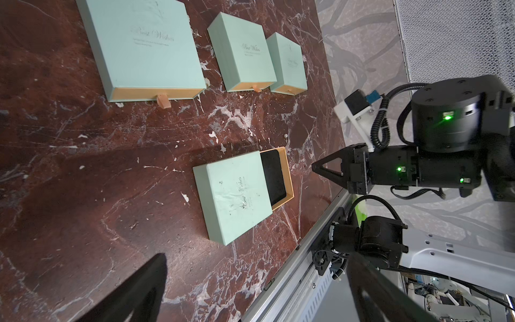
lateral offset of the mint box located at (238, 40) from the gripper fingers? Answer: Taken left-right from the claw, the mint box located at (238, 40) is located 25 millimetres left.
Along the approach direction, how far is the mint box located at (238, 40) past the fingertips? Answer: The remaining forward travel before the fingers are even with the mint box located at (238, 40) is 247 millimetres.
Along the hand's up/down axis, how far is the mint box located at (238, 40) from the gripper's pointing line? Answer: The gripper-frame vertical offset from the gripper line to the mint box located at (238, 40) comes out to 115 millimetres up.
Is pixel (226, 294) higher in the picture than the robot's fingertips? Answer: No.
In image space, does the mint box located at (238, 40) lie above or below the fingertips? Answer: In the 2D image, the mint box located at (238, 40) is above the fingertips.
